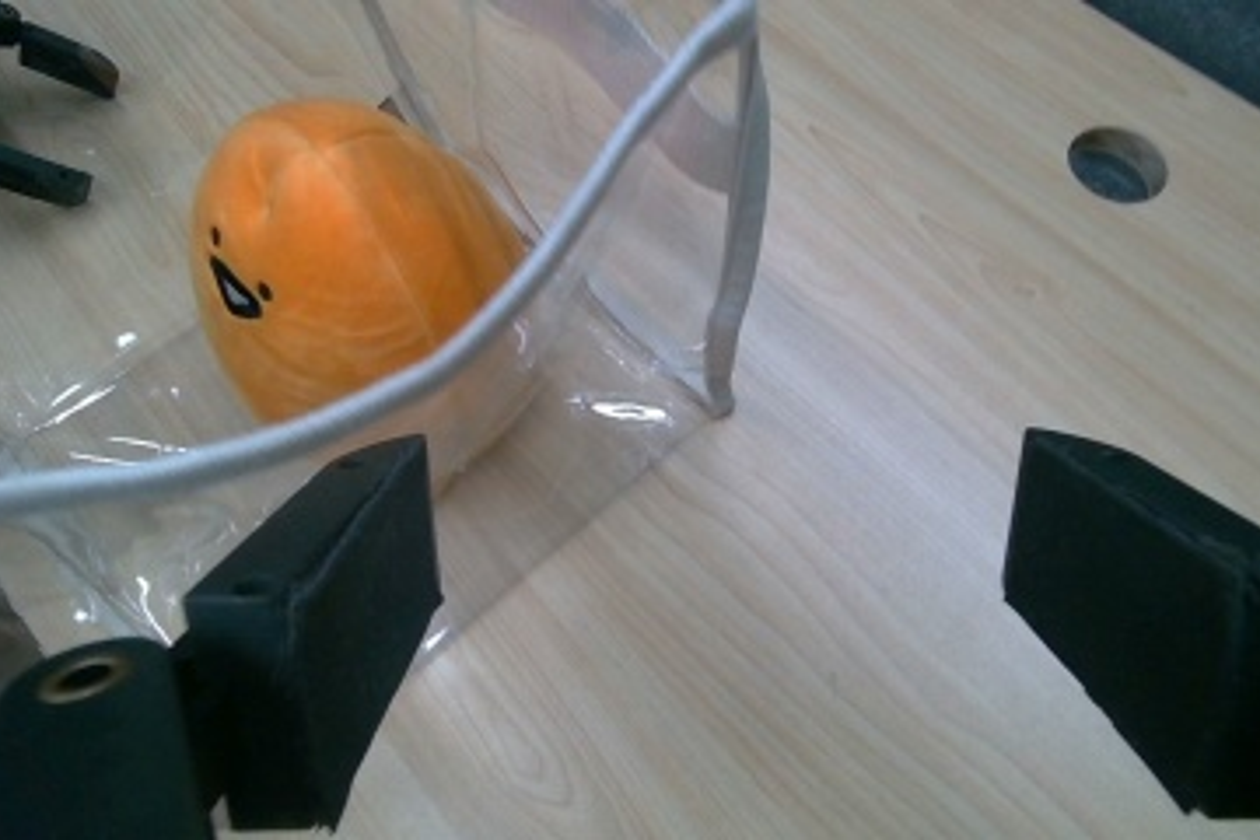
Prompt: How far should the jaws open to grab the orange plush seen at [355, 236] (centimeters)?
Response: My estimate is 10 cm.

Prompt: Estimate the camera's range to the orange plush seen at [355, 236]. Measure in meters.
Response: That's 0.22 m.

